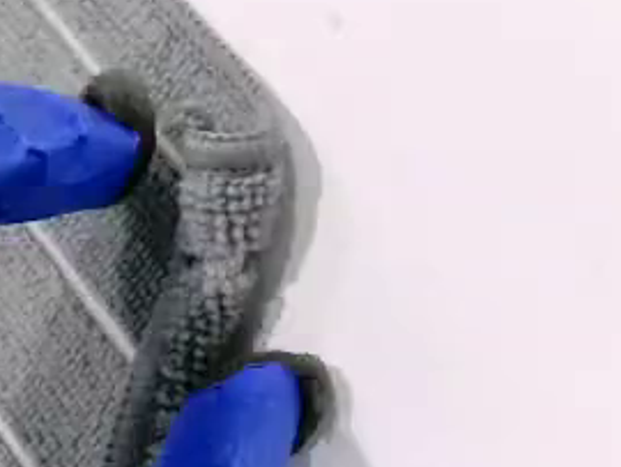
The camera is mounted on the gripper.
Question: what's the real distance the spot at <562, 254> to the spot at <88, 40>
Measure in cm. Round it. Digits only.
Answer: 8

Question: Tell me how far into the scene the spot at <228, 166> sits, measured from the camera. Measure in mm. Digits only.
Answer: 147

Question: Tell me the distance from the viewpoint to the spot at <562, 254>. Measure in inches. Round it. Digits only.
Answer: 5

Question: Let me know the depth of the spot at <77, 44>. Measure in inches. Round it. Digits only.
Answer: 7

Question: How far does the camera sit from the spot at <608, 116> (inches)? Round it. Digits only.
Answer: 5

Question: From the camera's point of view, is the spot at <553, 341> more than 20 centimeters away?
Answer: no

